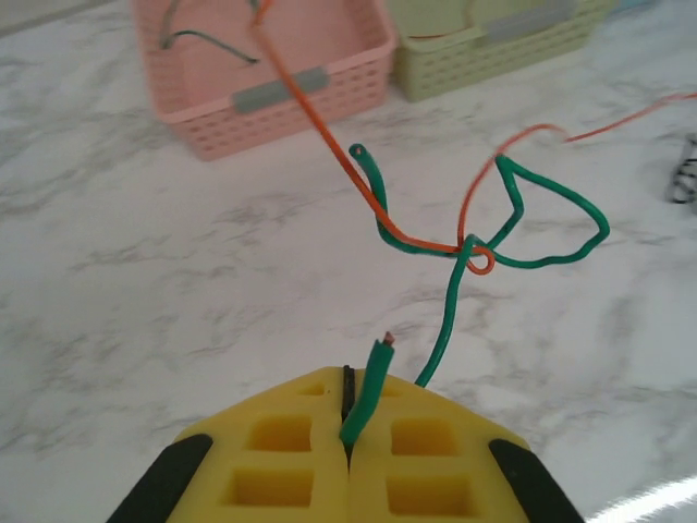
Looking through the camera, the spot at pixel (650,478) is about 30.4cm away.
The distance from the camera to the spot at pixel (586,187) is 38.1cm.
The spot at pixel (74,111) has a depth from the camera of 45.6cm.
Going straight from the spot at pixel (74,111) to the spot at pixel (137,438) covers 35.0cm.
